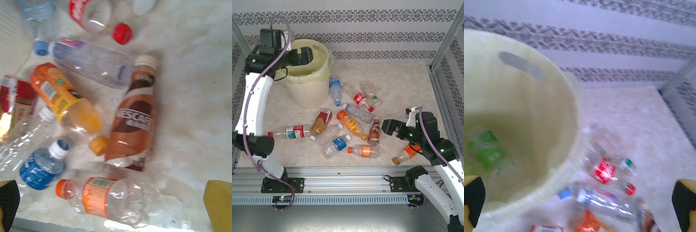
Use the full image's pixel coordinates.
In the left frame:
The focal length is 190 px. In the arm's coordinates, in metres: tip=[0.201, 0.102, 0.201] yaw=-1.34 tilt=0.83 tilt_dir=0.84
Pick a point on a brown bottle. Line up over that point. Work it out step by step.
Brown bottle: pixel (132, 128)
Going straight down, the gripper lands at: (186, 168)
Error right in the image ≈ -0.050 m
Error up in the image ≈ 0.051 m
Image right, in the arm's axes = (cos(yaw), sin(yaw)) = (cos(-1.34), sin(-1.34)) = (0.229, -0.973)
Image up, in the arm's axes = (-sin(yaw), cos(yaw)) = (0.973, 0.229)
Move = error right × image right + error up × image up = -0.050 × (0.229, -0.973) + 0.051 × (0.973, 0.229) = (0.038, 0.060) m
Target = tip + move = (0.201, 0.102) + (0.038, 0.060) = (0.239, 0.162) m
Distance to move = √(0.038² + 0.060²) = 0.071 m
Lined up before moving (within 0.02 m)? 0.071 ≥ 0.02, so no
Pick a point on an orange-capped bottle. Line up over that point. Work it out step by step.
Orange-capped bottle: pixel (105, 198)
Going straight down, the gripper lands at: (186, 168)
Error right in the image ≈ -0.090 m
Error up in the image ≈ -0.036 m
Image right, in the arm's axes = (cos(yaw), sin(yaw)) = (cos(-1.34), sin(-1.34)) = (0.229, -0.973)
Image up, in the arm's axes = (-sin(yaw), cos(yaw)) = (0.973, 0.229)
Move = error right × image right + error up × image up = -0.090 × (0.229, -0.973) + (-0.036) × (0.973, 0.229) = (-0.056, 0.079) m
Target = tip + move = (0.201, 0.102) + (-0.056, 0.079) = (0.145, 0.181) m
Distance to move = √((-0.056)² + 0.079²) = 0.097 m
Lined up before moving (within 0.02 m)? 0.097 ≥ 0.02, so no
